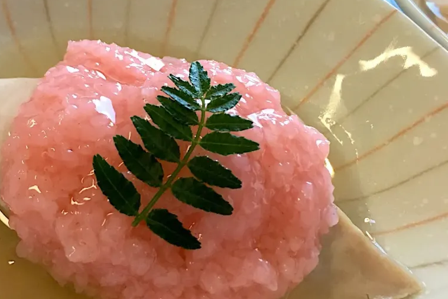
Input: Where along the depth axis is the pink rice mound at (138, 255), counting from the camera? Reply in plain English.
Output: Around 18.3 centimetres.
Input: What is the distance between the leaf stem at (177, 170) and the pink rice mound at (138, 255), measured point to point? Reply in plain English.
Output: approx 1.9 centimetres
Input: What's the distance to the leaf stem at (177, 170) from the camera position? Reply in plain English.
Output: Roughly 18.2 centimetres.
